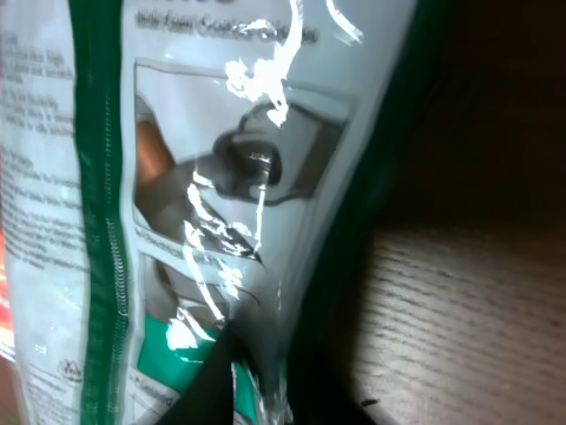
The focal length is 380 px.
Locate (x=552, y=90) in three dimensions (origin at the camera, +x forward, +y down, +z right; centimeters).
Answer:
(8.6, -2.6, 5.8)

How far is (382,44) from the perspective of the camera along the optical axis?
0.269 ft

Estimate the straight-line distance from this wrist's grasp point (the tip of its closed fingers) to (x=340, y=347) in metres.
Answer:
0.04

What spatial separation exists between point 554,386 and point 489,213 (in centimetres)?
5.0

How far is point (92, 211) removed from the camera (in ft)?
0.36

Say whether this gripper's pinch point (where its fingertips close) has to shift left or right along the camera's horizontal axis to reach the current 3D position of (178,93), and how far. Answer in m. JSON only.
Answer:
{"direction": "left", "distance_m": 0.018}

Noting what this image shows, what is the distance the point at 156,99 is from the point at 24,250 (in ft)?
0.26

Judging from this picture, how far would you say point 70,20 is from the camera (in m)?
0.10

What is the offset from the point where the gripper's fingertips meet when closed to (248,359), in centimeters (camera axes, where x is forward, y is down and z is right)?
(-0.4, 0.1, -0.2)

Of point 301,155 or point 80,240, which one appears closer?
point 301,155

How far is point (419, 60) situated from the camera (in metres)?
0.09

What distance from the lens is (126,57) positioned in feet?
0.30

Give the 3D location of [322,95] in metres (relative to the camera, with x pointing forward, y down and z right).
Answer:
(0.083, -0.025, 0.008)

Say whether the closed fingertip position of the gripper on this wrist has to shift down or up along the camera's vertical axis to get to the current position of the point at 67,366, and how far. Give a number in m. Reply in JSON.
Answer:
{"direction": "down", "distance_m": 0.019}

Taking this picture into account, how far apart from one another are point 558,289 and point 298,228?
65 mm

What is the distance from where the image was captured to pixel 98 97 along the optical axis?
99 mm

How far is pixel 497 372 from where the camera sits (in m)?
0.11

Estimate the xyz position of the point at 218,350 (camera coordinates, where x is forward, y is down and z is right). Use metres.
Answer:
(0.076, 0.027, -0.013)

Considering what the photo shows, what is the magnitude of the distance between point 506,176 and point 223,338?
7.6cm

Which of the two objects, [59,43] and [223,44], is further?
[59,43]

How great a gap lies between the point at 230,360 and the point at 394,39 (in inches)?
3.00

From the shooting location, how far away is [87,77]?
0.327 feet

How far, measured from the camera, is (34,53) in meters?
0.11

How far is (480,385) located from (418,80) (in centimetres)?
8.7
